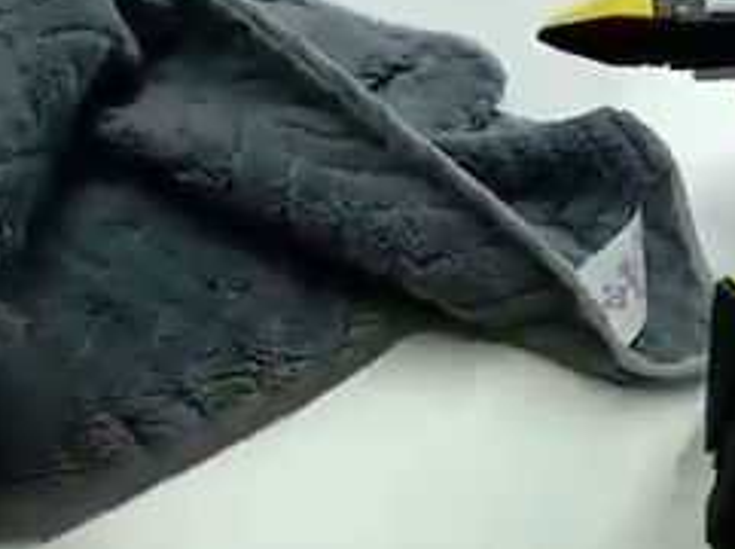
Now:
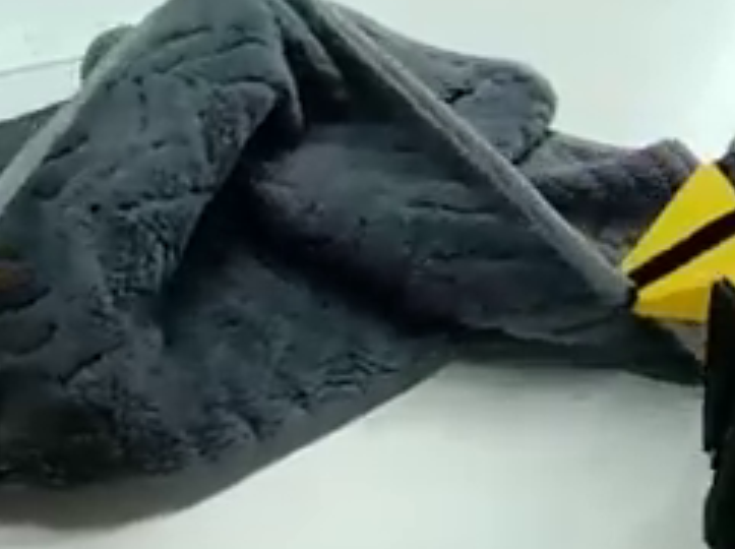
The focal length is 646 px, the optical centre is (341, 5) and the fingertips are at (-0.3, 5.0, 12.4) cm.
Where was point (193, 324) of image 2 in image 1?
[58, 310]
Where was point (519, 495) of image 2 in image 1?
[479, 488]
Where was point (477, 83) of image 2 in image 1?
[418, 59]
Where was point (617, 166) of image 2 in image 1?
[540, 136]
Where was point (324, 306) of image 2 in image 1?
[211, 287]
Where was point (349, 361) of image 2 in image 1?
[240, 351]
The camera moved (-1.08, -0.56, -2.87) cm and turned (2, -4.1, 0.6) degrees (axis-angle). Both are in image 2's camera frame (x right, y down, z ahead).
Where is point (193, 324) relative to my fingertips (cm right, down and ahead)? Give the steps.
In image 1: (58, 310)
Lens distortion: too large to triangulate
Depth ~ 16.5 cm
Right of the camera ~ -4.2 cm
Down from the camera ~ 9.1 cm
Offset = (right, down, depth) - fingertips = (-4.2, 9.1, 16.5) - (-0.3, 5.0, 12.4) = (-3.9, 4.1, 4.1) cm
Between the fingers? no
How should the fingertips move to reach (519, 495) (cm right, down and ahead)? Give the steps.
In image 1: (479, 488)
Lens distortion: too large to triangulate
Depth ~ 13.2 cm
Right of the camera ~ 4.8 cm
Down from the camera ~ 13.3 cm
Offset = (right, down, depth) - fingertips = (4.8, 13.3, 13.2) - (-0.3, 5.0, 12.4) = (5.1, 8.3, 0.8) cm
Between the fingers? no
